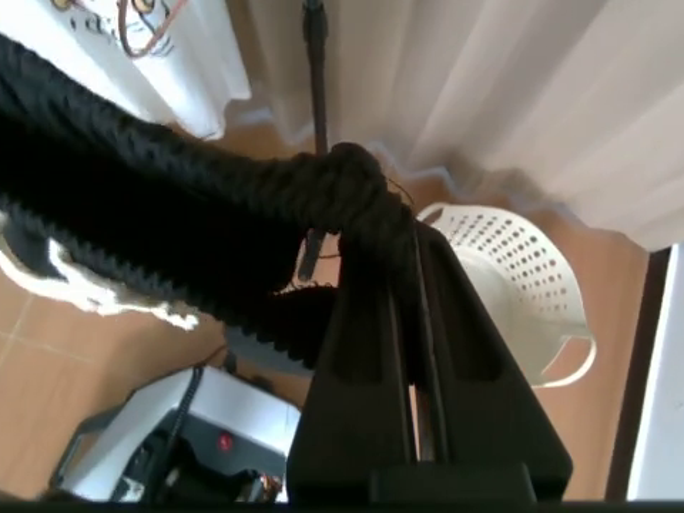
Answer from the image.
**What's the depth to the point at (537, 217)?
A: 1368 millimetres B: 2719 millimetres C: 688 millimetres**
A: 1368 millimetres

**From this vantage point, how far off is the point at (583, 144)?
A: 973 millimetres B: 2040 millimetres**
A: 973 millimetres

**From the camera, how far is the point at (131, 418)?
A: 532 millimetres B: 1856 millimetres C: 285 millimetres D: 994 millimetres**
D: 994 millimetres

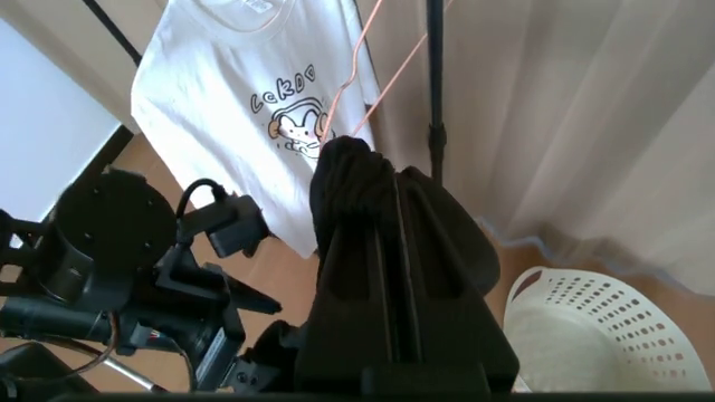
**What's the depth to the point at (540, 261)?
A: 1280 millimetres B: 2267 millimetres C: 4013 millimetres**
A: 1280 millimetres

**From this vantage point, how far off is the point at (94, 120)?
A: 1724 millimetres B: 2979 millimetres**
A: 1724 millimetres

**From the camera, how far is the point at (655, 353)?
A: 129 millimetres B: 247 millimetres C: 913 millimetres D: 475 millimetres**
C: 913 millimetres

